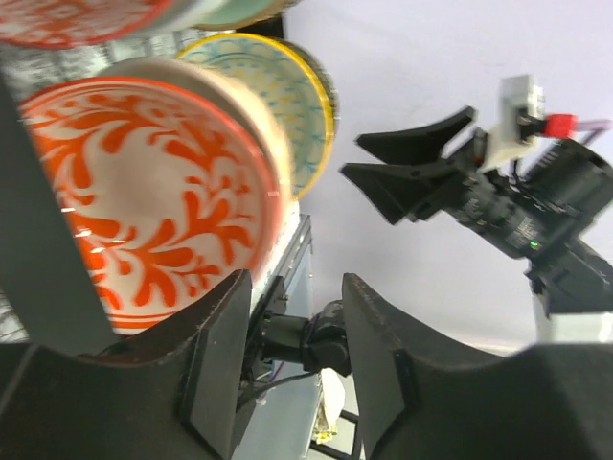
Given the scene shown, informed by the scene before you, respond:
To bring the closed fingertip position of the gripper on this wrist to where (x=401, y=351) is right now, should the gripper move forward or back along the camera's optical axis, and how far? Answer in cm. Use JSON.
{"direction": "back", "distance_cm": 7.7}

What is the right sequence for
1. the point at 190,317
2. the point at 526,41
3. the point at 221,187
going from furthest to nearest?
the point at 526,41, the point at 221,187, the point at 190,317

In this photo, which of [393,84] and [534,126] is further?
[393,84]

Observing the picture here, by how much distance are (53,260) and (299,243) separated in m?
0.58

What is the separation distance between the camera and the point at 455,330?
2.617 feet

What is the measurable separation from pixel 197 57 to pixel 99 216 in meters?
0.12

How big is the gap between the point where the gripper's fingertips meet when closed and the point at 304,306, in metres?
0.63

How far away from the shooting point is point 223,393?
10.3 cm

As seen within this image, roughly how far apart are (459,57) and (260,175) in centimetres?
51.7

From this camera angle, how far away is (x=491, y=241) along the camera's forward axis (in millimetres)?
384

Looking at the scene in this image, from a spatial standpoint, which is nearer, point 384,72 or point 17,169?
point 17,169

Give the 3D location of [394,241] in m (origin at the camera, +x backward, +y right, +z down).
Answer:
(-0.728, 0.184, 0.016)

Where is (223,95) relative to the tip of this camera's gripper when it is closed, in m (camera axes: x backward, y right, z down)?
(-0.007, -0.030, -0.075)

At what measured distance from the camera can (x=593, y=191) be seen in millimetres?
339

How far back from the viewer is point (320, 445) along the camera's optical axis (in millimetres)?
1191

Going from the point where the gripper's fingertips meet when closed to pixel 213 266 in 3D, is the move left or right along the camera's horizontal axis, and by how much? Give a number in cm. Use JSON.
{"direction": "left", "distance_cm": 4.4}

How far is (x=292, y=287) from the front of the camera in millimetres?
670

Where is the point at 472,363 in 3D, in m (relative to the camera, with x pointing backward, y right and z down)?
(-0.040, 0.019, 0.014)

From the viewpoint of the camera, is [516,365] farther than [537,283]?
No

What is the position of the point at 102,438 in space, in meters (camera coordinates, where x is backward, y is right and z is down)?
(-0.047, -0.025, 0.026)

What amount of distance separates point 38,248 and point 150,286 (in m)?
0.08

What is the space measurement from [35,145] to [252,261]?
102mm

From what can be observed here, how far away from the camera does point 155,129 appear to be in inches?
6.98

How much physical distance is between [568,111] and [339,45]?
1.159ft

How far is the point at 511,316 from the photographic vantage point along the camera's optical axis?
0.75 m

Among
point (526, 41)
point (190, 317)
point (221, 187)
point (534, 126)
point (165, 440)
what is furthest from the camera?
point (526, 41)

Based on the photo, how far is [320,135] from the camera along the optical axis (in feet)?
0.85
